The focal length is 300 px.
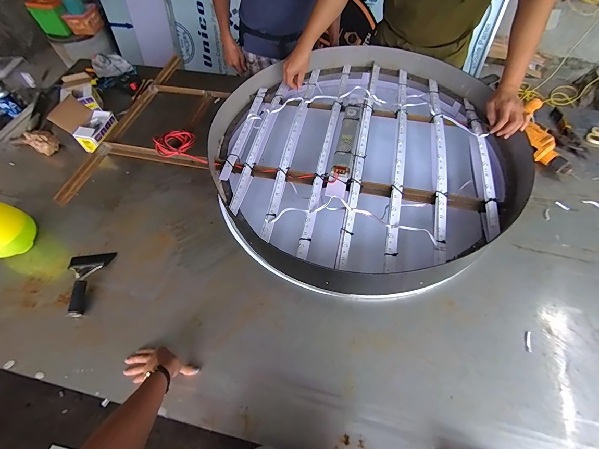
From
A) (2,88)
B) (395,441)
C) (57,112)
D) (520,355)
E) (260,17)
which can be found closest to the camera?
(395,441)

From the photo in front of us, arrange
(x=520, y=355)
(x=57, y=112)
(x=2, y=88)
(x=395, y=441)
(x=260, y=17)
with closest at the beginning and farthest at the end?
1. (x=395, y=441)
2. (x=520, y=355)
3. (x=57, y=112)
4. (x=260, y=17)
5. (x=2, y=88)

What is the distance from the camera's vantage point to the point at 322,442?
23.68 inches

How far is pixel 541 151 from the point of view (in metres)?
0.958

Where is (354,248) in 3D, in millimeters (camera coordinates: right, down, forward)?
(155, 67, 835)

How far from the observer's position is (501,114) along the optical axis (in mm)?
854

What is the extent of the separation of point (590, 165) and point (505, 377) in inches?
31.65

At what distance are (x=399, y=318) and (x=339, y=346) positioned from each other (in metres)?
0.158

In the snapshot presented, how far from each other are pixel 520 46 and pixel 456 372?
917mm

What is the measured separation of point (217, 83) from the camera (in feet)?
4.446

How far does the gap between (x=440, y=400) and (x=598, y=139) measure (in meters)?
1.085

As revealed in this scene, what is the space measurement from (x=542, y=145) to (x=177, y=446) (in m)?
1.788

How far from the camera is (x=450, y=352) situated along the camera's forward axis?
686 millimetres

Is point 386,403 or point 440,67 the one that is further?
point 440,67

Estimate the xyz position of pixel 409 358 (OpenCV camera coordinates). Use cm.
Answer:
(24.9, 30.4, 67.2)

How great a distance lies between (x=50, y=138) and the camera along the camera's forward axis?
1057 millimetres

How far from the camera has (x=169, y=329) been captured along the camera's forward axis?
2.383 feet

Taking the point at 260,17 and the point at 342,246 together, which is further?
the point at 260,17

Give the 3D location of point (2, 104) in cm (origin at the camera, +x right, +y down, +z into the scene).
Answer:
(-141.0, -56.7, 140.2)

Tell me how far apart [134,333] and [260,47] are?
3.751 feet

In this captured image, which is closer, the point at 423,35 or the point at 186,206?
the point at 186,206

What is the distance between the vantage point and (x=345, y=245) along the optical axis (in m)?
0.731

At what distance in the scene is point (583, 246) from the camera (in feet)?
2.713
